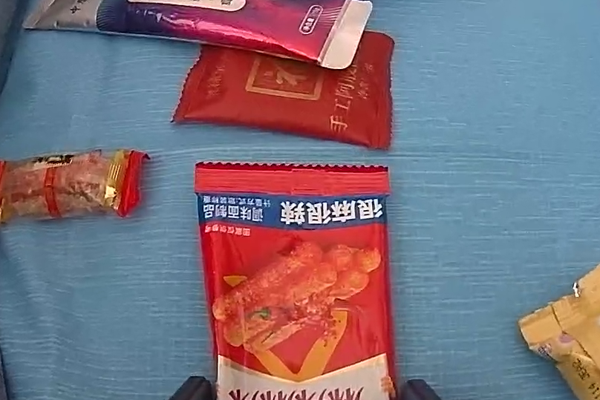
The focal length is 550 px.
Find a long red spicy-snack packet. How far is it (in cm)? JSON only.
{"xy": [300, 349], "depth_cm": 14.9}
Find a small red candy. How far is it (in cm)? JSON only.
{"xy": [59, 197], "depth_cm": 18.1}
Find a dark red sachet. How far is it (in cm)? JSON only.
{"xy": [289, 97], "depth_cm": 19.8}
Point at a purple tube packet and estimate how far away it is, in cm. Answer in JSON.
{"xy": [207, 19], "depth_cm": 20.1}
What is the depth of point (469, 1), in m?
0.229
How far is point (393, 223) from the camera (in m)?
0.189
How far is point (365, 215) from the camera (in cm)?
17.4
